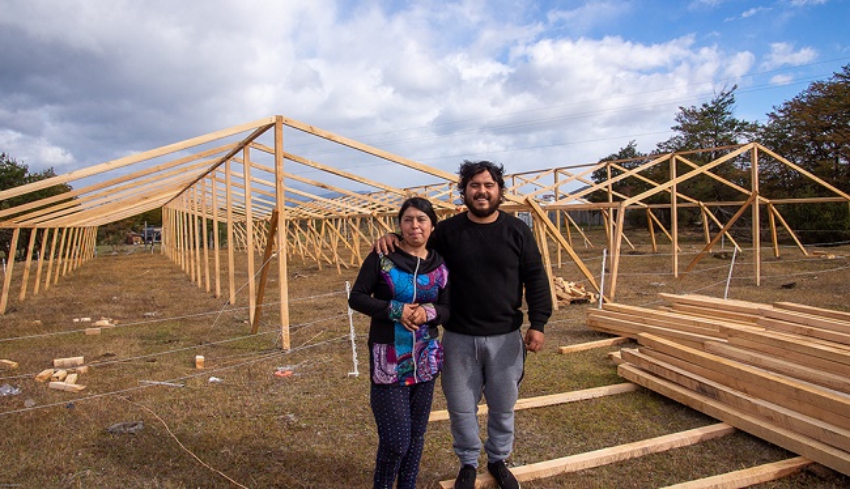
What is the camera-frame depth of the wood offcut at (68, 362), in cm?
669.9
